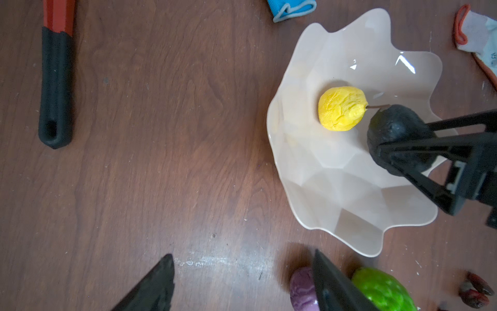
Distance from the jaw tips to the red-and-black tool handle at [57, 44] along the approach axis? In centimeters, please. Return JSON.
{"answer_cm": 14.6}
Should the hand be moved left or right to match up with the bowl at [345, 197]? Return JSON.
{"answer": "right"}
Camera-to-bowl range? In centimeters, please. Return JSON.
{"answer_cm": 23.6}
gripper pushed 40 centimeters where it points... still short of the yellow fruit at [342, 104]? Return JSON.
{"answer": false}
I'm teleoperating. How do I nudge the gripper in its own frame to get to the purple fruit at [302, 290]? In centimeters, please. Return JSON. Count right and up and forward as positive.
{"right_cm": 7.1, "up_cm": -13.5, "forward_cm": 5.8}
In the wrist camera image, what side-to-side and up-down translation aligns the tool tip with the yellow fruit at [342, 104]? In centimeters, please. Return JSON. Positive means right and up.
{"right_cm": 12.6, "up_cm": 4.7}
